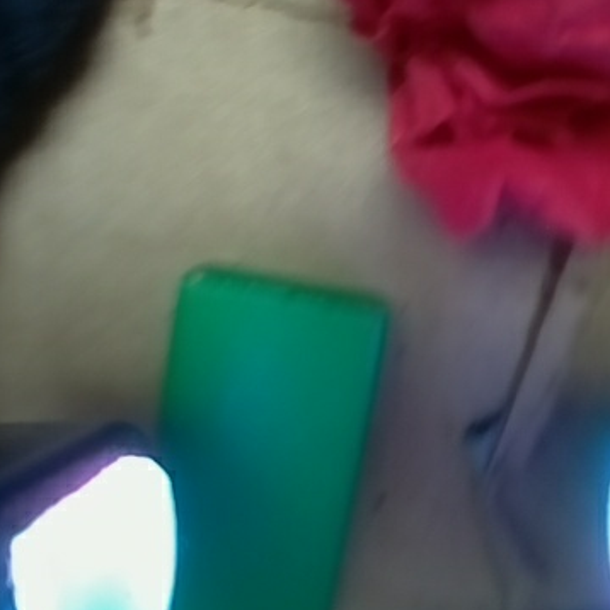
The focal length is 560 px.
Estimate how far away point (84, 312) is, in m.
0.090
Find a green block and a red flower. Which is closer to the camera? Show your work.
Green block: pixel (275, 367), depth ~ 8.1 cm
Red flower: pixel (576, 9), depth ~ 5.3 cm
Compare the depths: 5.3 < 8.1
Answer: red flower
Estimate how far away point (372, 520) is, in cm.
9.2
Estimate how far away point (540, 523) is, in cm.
9.1
